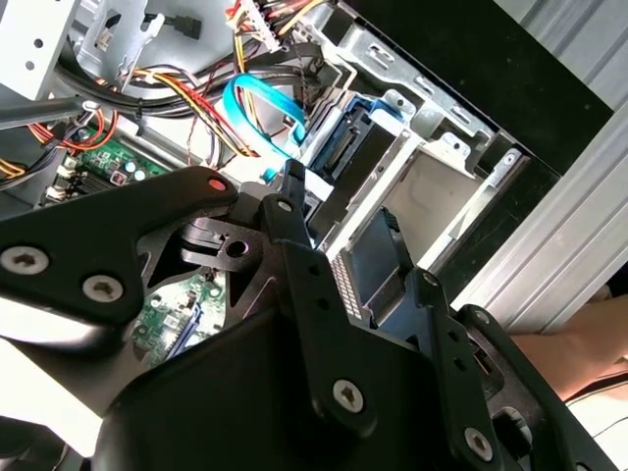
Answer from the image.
- Work out how far the point at (x=45, y=175) is from the camera's viewpoint.
- 12.8 in
- Depth to the point at (x=458, y=268), please.
- 7.7 in
- How far back from the lens is the point at (x=87, y=199)?
- 3.1 in
- How far from the camera would you say the point at (x=392, y=237) is?
- 5.5 in
- How far away from the viewer does the point at (x=613, y=346) sit?
- 16.8 in
- How far into the scene is the point at (x=224, y=147), counting from the camera?
- 12.3 in
- I'd like to know the distance between the point at (x=45, y=175) and the point at (x=612, y=198).
- 20.8 in
- distance from camera to the point at (x=612, y=198)?
- 15.1 in
